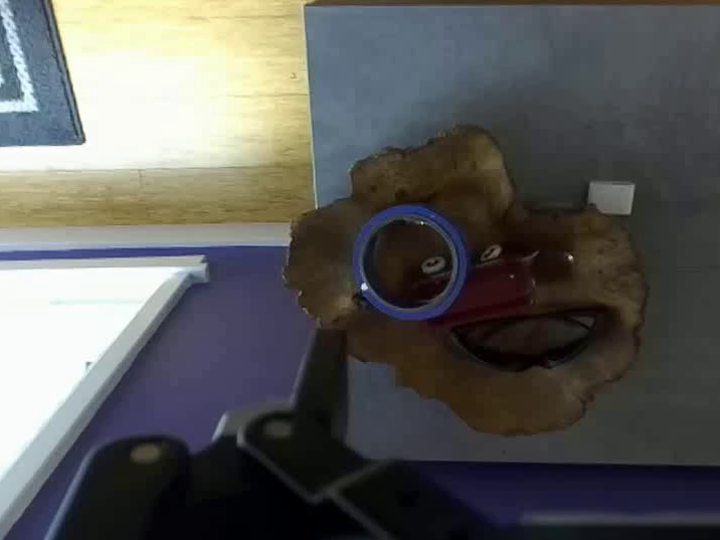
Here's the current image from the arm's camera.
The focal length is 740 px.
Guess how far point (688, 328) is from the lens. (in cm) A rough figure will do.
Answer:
67 centimetres
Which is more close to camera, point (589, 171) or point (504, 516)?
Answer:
point (589, 171)
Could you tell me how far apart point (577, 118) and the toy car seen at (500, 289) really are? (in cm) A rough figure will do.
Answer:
16 centimetres
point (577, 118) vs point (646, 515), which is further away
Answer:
point (646, 515)
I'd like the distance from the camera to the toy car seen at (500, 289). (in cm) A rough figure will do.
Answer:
62 centimetres
